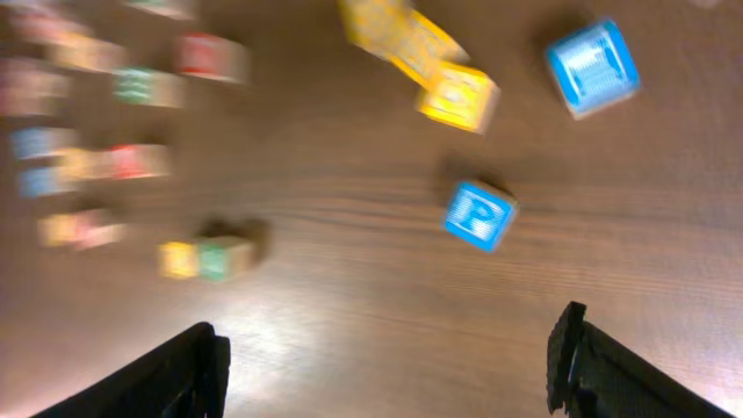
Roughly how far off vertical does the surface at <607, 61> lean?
85 deg
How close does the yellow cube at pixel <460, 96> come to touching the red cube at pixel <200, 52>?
7 inches
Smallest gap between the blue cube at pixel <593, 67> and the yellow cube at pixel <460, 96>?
1 inch
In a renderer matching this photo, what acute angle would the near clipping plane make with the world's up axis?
63 deg
